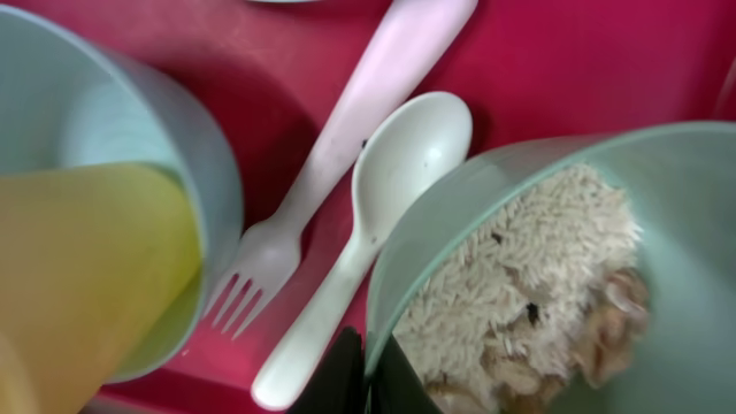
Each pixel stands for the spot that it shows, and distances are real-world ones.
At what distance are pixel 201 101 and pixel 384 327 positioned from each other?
0.374 feet

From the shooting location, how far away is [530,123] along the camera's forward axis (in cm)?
12.4

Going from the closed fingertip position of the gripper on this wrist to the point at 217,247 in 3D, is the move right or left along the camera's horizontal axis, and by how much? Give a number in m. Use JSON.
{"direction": "left", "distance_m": 0.048}

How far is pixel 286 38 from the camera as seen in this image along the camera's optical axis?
12.9 centimetres

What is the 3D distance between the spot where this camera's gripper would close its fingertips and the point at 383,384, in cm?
3.1

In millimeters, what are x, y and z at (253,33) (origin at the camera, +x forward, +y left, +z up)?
(131, 39, 61)

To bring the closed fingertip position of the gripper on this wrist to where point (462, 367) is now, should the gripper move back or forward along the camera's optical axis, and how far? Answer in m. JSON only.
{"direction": "forward", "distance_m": 0.025}

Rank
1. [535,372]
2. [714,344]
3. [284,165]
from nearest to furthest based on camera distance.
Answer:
[714,344], [535,372], [284,165]

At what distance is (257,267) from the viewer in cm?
15.1

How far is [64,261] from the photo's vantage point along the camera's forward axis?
0.271 ft

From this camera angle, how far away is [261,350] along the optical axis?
0.17 m

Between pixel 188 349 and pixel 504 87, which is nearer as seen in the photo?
pixel 504 87

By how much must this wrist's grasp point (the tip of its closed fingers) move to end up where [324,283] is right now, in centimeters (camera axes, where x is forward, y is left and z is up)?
(5.2, 1.5, 0.4)

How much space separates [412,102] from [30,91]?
13.7 cm

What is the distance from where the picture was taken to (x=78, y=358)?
0.08 meters

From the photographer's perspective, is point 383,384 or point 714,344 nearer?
point 383,384

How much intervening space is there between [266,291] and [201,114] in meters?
0.07

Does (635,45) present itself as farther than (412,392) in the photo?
Yes

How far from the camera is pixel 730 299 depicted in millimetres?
98

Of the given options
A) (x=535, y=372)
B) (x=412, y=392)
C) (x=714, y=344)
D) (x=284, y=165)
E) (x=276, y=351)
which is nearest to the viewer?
(x=412, y=392)

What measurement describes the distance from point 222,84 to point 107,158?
0.203 feet

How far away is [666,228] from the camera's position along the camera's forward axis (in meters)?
0.10

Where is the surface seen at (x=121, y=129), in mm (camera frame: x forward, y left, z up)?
(148, 97, 31)

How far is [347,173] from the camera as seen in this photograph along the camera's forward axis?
0.459 feet

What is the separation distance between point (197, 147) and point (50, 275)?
5.1 cm

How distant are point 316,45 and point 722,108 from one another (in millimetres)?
129

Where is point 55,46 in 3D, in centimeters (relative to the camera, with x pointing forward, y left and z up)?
(11.5, 9.6, 5.0)
